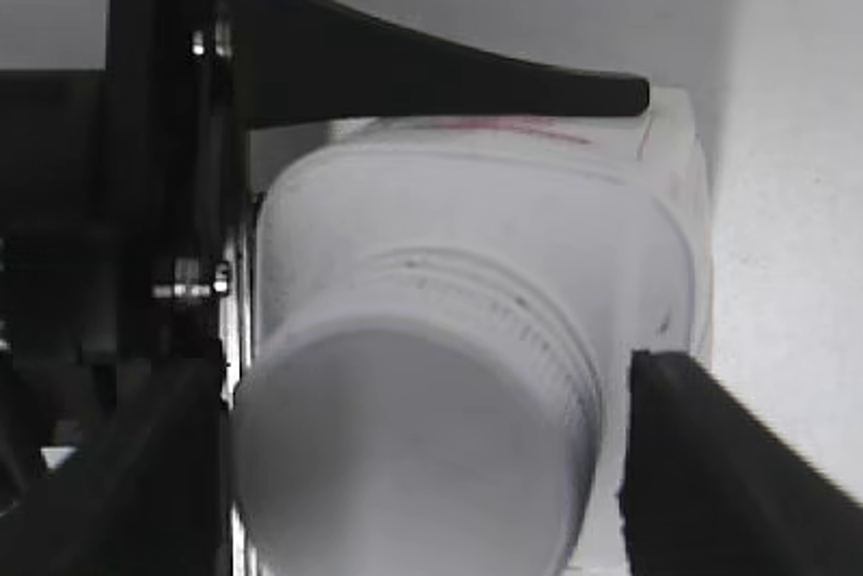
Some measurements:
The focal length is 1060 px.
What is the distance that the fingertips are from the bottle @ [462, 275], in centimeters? 1.9
